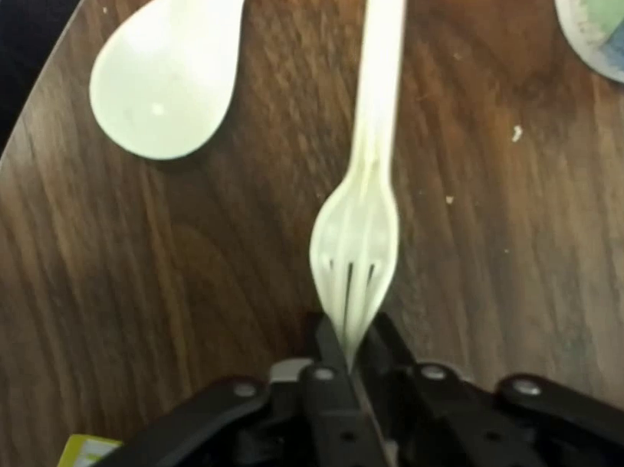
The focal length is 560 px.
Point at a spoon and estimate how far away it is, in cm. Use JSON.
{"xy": [162, 83], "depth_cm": 15.7}
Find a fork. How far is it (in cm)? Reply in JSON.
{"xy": [356, 226], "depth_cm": 16.5}
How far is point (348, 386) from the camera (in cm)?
12.3
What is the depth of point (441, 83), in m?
0.178
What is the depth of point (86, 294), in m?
0.167
